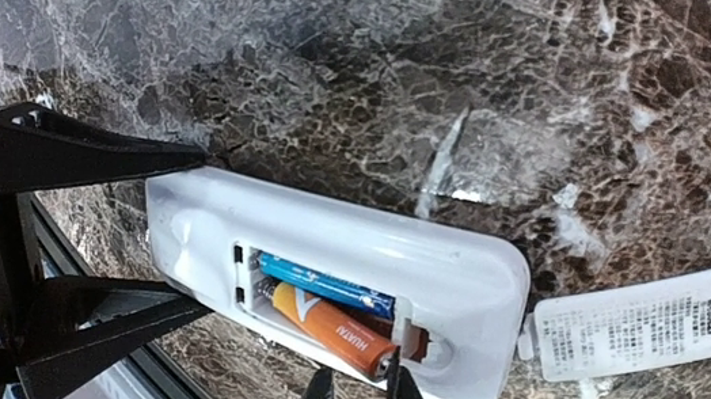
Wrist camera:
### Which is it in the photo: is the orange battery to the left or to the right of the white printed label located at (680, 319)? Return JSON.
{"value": "left"}

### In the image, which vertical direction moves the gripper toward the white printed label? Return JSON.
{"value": "up"}

